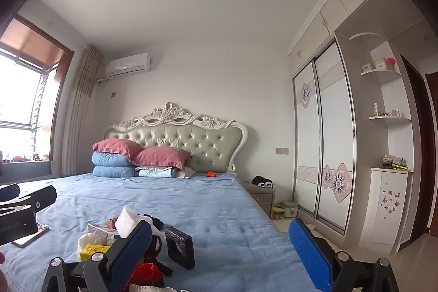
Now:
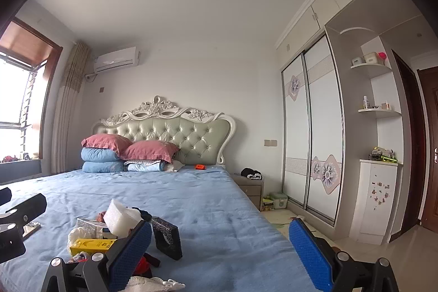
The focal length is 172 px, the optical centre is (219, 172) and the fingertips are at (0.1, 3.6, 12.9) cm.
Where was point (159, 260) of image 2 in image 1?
[171, 270]
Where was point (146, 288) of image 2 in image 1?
out of view
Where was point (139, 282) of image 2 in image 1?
out of view
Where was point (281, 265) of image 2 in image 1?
[295, 276]
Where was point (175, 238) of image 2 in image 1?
[188, 248]
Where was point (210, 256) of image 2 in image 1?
[223, 265]
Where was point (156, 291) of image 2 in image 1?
out of view
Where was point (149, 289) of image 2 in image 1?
out of view
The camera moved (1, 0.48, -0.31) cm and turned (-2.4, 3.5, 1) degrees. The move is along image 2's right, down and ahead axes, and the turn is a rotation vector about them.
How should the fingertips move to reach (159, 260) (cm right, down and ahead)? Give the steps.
In image 1: (171, 270)
Lens distortion: too large to triangulate
Estimated depth ≈ 25.4 cm
Right of the camera ≈ -10.4 cm
Down from the camera ≈ 15.1 cm
Offset = (right, down, depth) - fingertips = (-10.4, 15.1, 25.4) - (0.1, 3.6, 12.9) = (-10.5, 11.5, 12.5) cm
Would the fingertips close on that exact spot? no
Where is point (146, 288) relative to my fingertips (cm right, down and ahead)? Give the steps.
In image 1: out of view, so can't triangulate
Estimated depth ≈ 15.7 cm
Right of the camera ≈ -8.8 cm
Down from the camera ≈ 13.8 cm
Offset = (right, down, depth) - fingertips = (-8.8, 13.8, 15.7) - (0.1, 3.6, 12.9) = (-8.9, 10.2, 2.8) cm
Would the fingertips close on that exact spot? no
